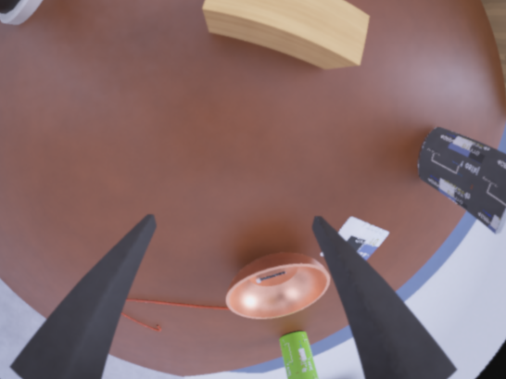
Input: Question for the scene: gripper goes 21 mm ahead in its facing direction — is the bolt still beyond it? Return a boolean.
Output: true
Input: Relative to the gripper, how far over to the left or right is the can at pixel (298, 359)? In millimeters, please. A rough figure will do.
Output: 106 mm to the right
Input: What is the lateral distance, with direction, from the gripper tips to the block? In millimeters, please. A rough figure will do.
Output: 24 mm to the right
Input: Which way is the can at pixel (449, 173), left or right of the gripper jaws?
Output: right
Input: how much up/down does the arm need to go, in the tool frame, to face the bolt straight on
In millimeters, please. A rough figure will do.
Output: 104 mm down
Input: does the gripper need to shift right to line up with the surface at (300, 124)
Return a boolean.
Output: true
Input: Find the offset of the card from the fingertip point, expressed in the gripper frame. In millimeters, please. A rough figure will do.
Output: 142 mm to the right; 71 mm down; 47 mm forward
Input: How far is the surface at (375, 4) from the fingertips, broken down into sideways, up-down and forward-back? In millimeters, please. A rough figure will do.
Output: 117 mm to the right; 159 mm up; 52 mm forward
